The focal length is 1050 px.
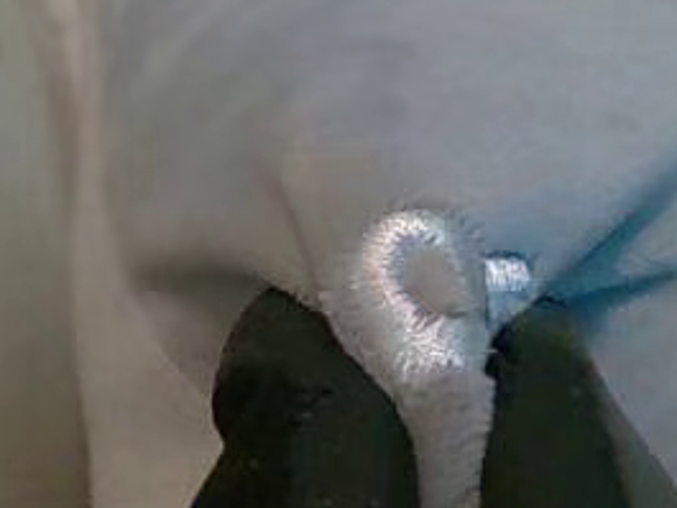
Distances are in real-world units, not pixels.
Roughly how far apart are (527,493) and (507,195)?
3.4 cm

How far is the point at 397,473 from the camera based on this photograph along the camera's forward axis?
0.224 ft

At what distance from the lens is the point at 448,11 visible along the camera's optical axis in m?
0.129

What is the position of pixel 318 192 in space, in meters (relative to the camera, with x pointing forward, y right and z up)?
(0.092, -0.002, 0.005)

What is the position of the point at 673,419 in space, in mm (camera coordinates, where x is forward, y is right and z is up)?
(108, 35, -17)

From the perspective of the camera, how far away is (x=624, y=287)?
0.358 ft

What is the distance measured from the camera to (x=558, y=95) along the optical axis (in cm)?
11.1

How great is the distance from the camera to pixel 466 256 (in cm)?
8.0

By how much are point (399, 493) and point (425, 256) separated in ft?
0.062

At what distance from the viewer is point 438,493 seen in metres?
0.071

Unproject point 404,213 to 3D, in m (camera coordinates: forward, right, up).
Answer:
(0.082, 0.005, 0.003)

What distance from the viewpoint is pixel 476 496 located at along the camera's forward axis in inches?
2.79

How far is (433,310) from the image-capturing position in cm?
7.6

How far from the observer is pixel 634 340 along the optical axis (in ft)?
0.360

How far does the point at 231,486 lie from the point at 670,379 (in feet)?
0.194
